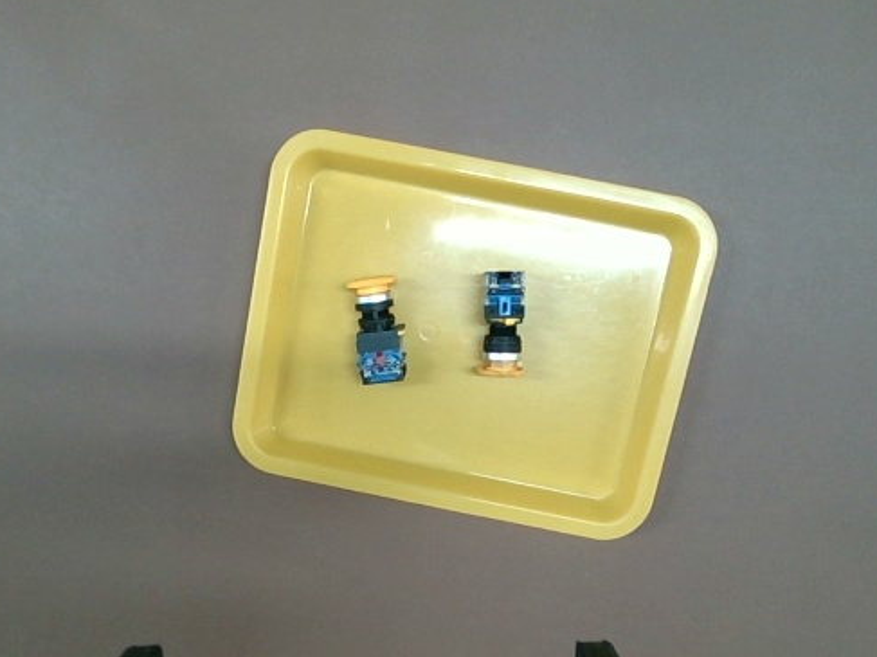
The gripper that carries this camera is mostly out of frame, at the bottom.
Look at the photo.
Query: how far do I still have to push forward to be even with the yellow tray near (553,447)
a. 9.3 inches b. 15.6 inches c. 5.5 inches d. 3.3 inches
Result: b. 15.6 inches
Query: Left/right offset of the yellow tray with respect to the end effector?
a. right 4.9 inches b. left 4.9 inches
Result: a. right 4.9 inches
